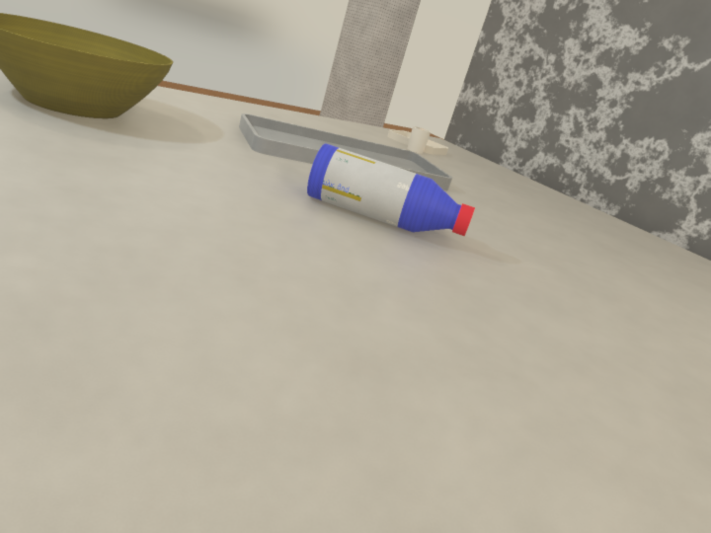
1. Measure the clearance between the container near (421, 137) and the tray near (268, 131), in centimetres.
12 centimeters
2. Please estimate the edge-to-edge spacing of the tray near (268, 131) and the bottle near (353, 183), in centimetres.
12 centimeters
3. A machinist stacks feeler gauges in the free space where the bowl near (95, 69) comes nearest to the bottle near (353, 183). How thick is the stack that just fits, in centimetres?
21 centimeters
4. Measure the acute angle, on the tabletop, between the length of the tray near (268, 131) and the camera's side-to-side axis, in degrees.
19°
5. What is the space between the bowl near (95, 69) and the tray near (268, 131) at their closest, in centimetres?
11 centimeters
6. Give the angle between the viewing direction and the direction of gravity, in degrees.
69°
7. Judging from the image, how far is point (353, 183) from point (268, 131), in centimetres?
31 centimeters
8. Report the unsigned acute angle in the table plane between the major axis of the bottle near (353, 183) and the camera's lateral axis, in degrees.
14°
